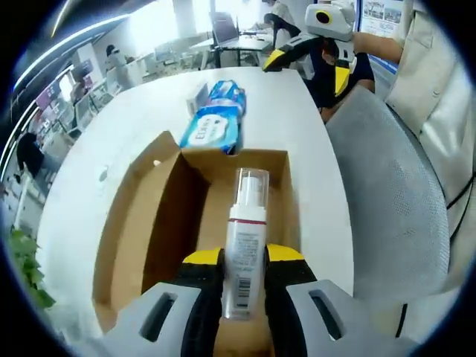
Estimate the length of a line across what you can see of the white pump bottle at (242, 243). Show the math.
Actual span ≈ 2.8 cm
Edge pixels: (225, 243), (266, 245)
Span in pixels = √((266 − 225)² + (245 − 243)²) = 41 px
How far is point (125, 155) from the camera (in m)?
0.350
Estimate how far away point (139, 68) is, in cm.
267.0
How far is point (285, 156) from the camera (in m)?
0.202
